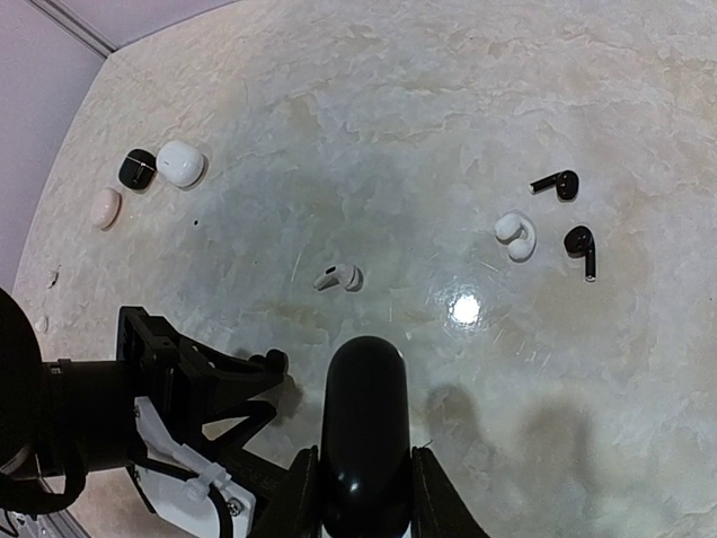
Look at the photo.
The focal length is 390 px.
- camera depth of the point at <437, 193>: 246 mm
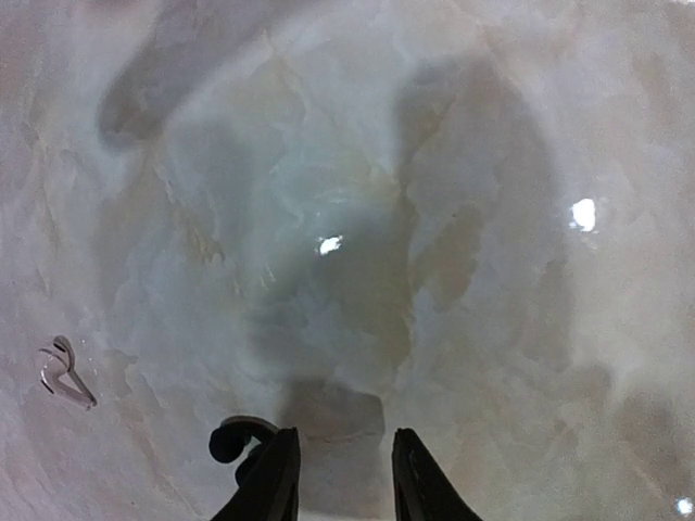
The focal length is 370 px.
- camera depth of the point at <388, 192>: 96 mm
